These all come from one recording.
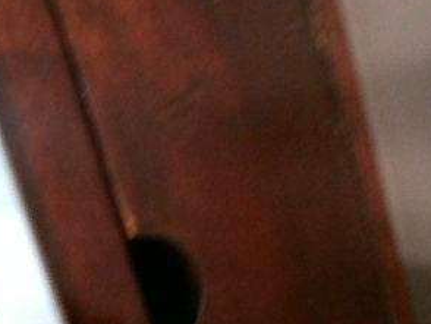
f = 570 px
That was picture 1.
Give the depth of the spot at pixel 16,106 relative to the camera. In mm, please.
162 millimeters
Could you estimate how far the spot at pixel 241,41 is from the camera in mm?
205 millimeters
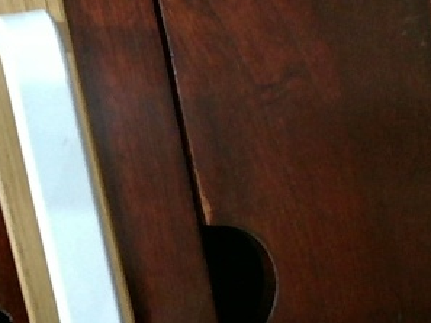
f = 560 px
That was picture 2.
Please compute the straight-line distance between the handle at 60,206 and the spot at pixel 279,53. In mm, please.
91 millimeters
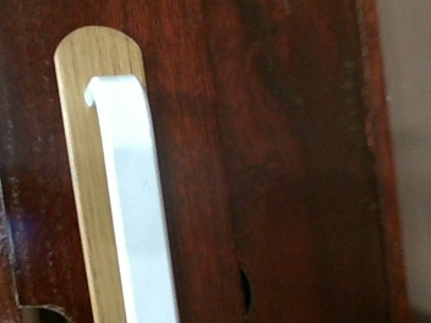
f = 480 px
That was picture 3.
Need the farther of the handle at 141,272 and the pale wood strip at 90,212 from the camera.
The pale wood strip
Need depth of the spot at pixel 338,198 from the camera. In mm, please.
245 millimeters
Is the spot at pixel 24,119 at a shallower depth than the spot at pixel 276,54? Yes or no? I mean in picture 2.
Yes
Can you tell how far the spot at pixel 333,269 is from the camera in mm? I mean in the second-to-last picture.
193 millimeters
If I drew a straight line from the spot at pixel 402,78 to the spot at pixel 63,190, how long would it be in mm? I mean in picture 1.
130 millimeters
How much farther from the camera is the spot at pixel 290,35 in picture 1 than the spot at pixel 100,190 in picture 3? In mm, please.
62 millimeters
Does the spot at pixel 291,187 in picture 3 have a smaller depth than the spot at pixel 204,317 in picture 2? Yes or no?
No
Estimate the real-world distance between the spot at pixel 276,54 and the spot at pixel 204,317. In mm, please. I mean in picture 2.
86 millimeters
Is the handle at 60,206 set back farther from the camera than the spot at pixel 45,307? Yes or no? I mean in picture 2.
No
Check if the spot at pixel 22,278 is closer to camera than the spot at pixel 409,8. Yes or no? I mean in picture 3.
Yes
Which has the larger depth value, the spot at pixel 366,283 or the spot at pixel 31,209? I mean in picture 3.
The spot at pixel 366,283
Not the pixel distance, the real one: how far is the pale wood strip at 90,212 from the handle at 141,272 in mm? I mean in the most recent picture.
33 millimeters
